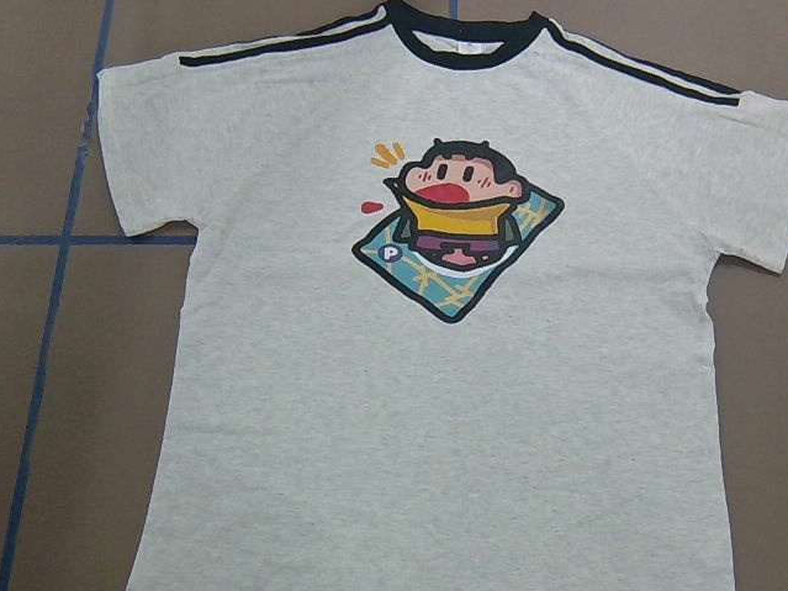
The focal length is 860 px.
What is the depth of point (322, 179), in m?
0.93
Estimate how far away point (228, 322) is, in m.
0.86
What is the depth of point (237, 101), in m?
0.94
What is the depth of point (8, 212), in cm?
90.4
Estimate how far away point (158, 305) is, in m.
0.87
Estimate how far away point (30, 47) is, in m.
0.98
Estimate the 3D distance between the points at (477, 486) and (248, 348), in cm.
26.5
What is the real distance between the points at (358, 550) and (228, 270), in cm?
31.5
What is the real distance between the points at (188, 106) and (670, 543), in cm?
68.4
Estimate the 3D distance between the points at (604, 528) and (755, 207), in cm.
38.1
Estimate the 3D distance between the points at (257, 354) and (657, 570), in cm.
43.4
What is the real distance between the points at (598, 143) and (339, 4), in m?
0.35
